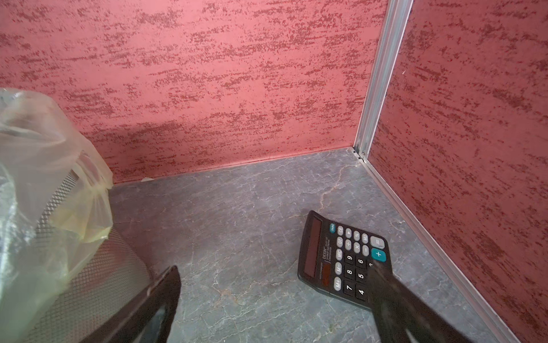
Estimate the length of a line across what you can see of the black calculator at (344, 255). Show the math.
True size: about 12.1 cm
Edge pixels: (330, 295), (355, 228)
Apparent size = sqrt((355 - 330)^2 + (295 - 228)^2) = 72 px
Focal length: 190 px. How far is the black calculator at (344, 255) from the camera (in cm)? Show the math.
Distance from the camera = focal length * true size / apparent size = 190 * 12.1 / 72 = 31.9 cm
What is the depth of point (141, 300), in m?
0.07
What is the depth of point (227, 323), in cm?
27.8
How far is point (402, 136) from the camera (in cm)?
44.1
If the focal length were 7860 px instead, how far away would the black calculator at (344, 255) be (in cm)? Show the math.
Distance from the camera = focal length * true size / apparent size = 7860 * 12.1 / 72 = 1320.9 cm
